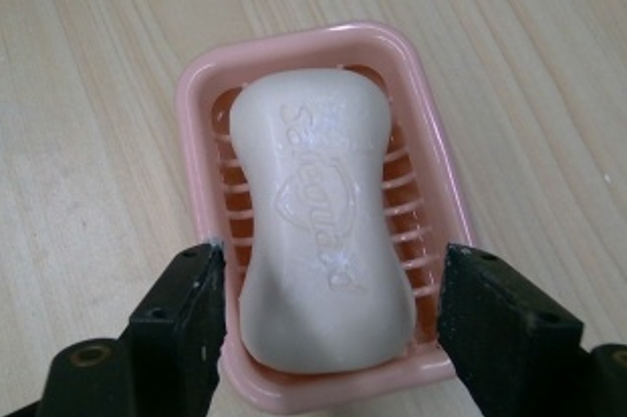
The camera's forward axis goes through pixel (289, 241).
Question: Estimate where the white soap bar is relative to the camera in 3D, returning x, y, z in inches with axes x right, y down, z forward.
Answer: [0.4, 0.7, 4.7]

